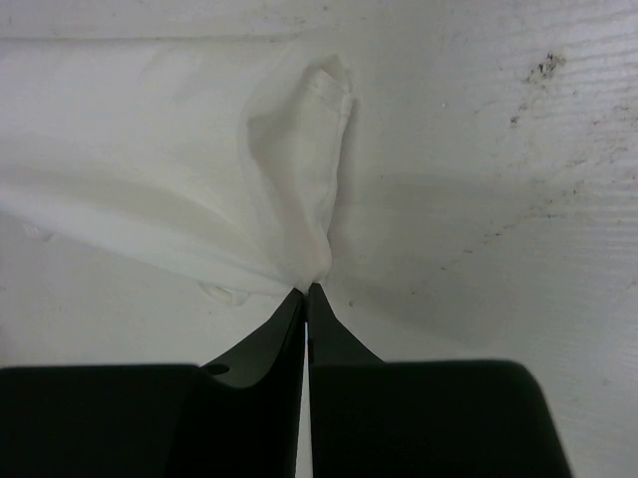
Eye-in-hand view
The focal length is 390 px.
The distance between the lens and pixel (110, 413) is 3.1 cm.
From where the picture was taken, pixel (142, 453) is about 3.0 cm away.
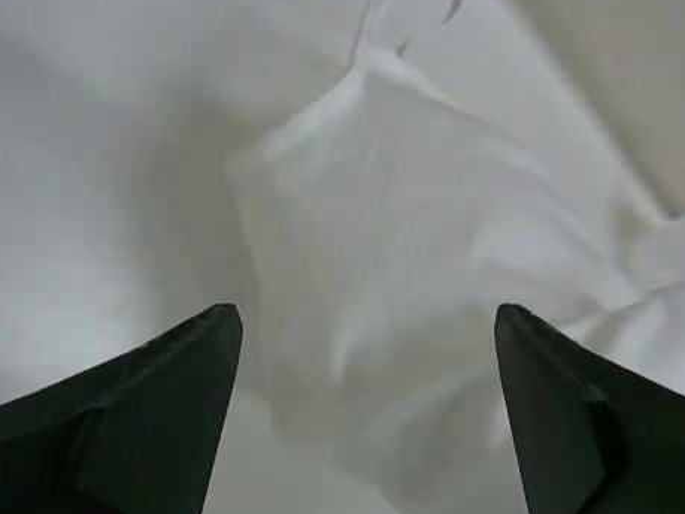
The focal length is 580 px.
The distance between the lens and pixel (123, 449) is 8.9 cm.
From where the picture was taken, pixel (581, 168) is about 53.2 cm away.
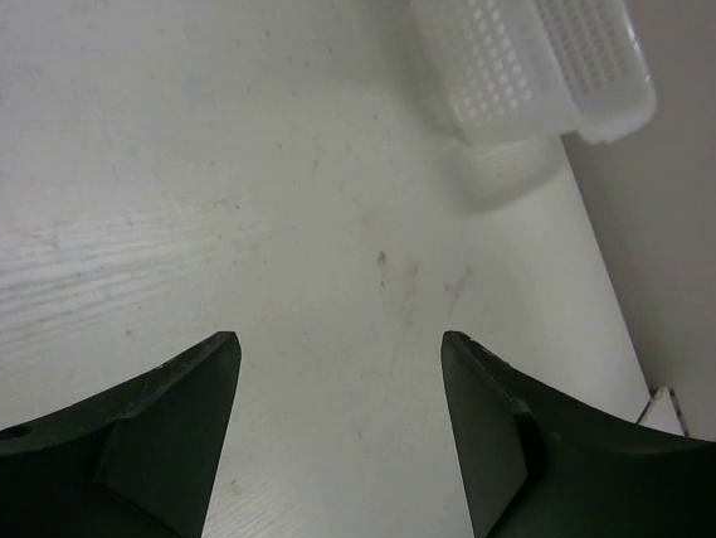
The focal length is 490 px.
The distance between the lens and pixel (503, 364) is 11.1 cm.
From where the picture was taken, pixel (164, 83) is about 25.4 cm away.
